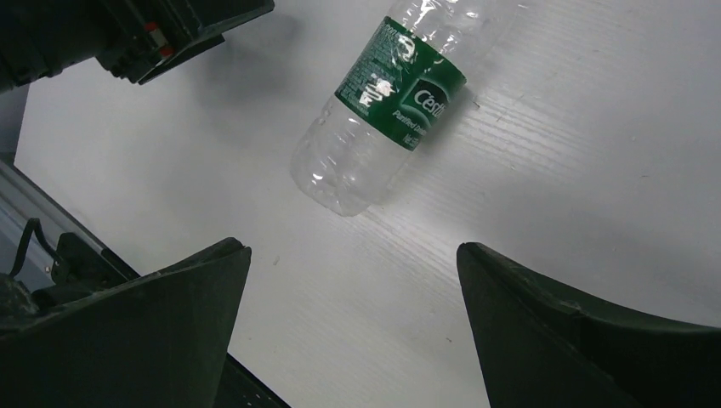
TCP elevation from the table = 13 centimetres.
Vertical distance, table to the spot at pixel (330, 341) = 0 centimetres.
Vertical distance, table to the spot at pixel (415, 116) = 5 centimetres.
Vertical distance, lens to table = 27 centimetres.
